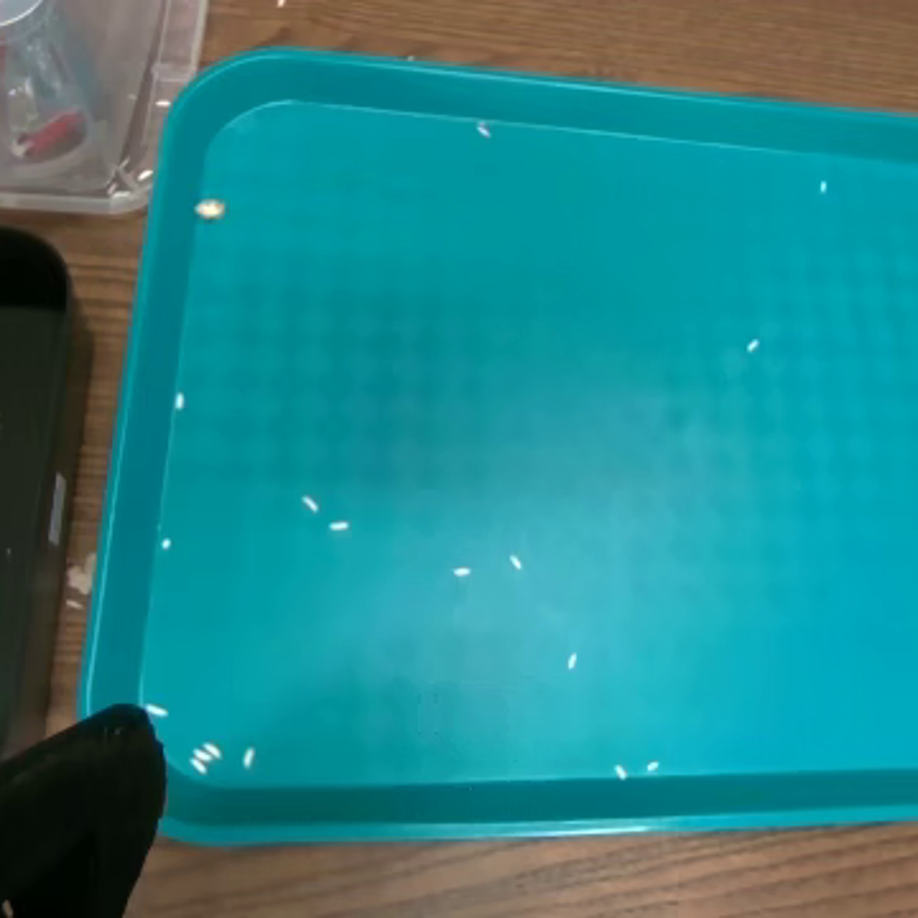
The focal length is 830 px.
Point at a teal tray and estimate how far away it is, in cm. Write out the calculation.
Position in the image: (666, 348)
Edges: (624, 88), (644, 827)
Apparent span = sqrt((644 - 624)^2 + (827 - 88)^2) = 739 px
Physical span: about 30.1 cm
Depth = focal length * physical span / apparent span = 830 * 30.1 / 739 = 33.8 cm
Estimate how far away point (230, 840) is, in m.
0.254
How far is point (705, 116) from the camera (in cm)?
37.2
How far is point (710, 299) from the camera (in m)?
0.355
